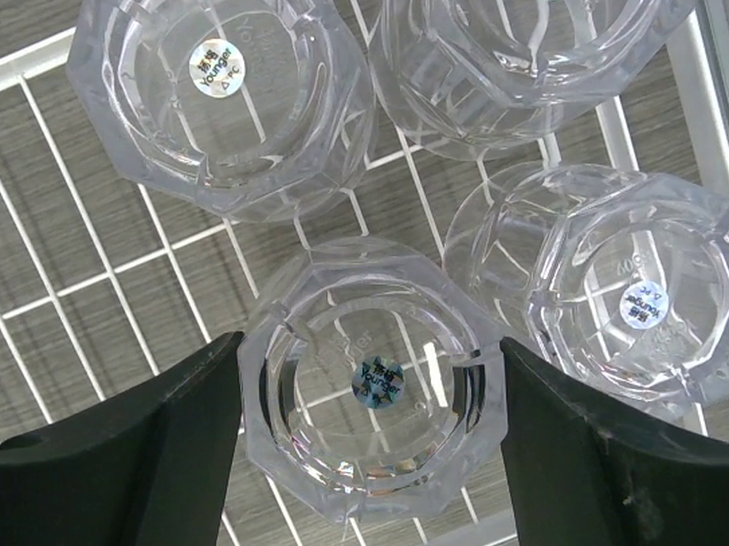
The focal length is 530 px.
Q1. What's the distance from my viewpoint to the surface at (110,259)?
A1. 26.2 cm from the camera.

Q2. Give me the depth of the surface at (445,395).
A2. Roughly 13.0 cm from the viewpoint.

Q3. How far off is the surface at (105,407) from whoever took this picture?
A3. Roughly 9.3 cm.

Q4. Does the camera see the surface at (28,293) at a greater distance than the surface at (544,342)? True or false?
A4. true

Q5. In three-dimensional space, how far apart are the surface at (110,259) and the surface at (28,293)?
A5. Somewhere around 4.5 cm.

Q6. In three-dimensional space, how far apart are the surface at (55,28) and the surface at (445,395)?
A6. About 24.6 cm.

